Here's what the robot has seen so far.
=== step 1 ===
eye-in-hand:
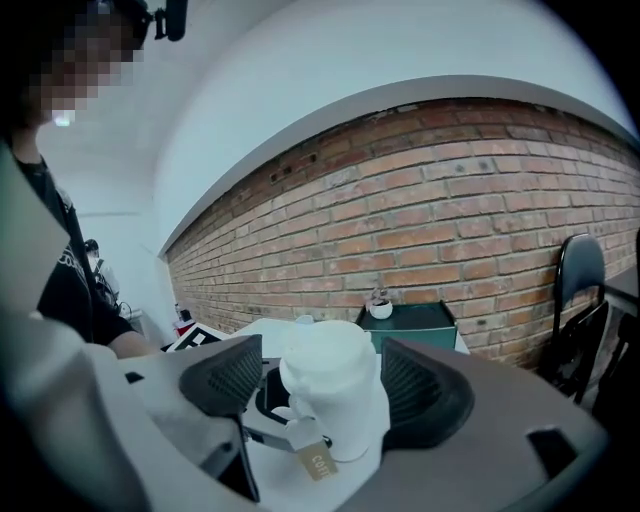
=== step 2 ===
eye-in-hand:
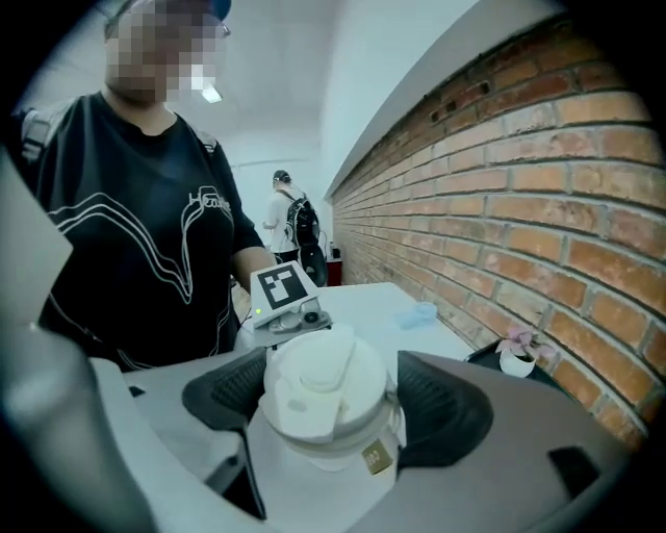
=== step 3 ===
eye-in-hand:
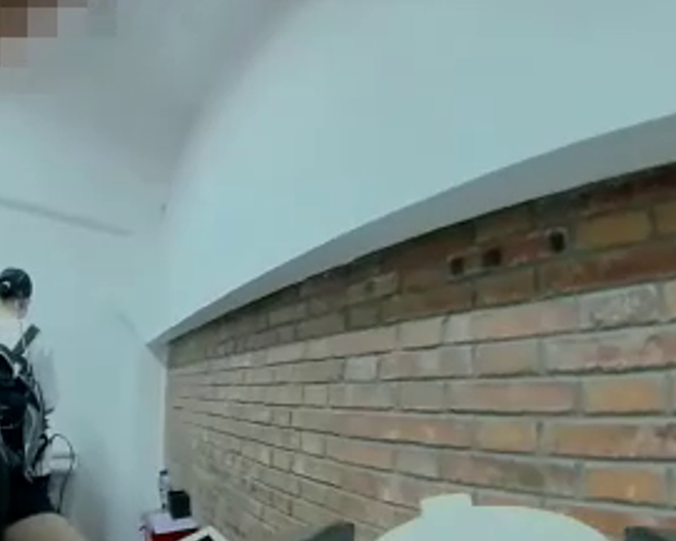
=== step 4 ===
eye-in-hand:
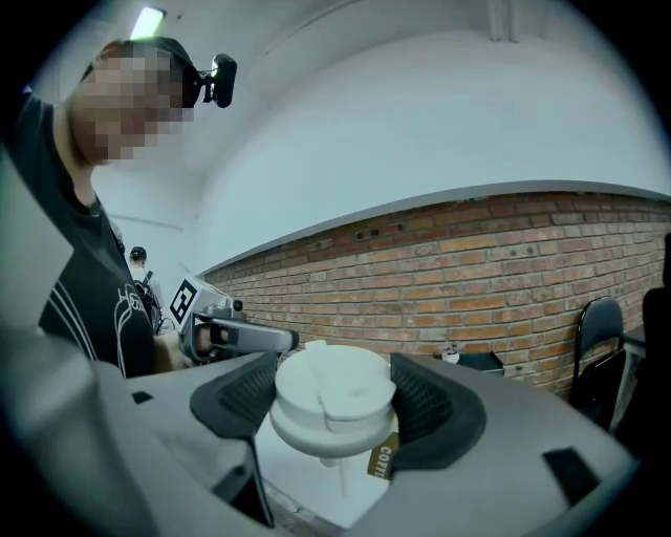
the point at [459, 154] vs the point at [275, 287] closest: The point at [459, 154].
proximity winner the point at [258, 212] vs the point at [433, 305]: The point at [433, 305].
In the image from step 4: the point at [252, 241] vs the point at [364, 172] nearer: The point at [364, 172].
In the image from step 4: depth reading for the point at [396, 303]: 25 in.
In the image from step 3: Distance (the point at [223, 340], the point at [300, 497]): 32 in.
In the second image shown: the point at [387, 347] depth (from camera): 13 in.
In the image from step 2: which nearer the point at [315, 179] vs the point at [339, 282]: The point at [339, 282].
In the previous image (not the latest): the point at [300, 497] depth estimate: 35 in.
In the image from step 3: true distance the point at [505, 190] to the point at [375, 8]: 28 in.
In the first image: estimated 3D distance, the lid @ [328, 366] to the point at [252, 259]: 27 in.
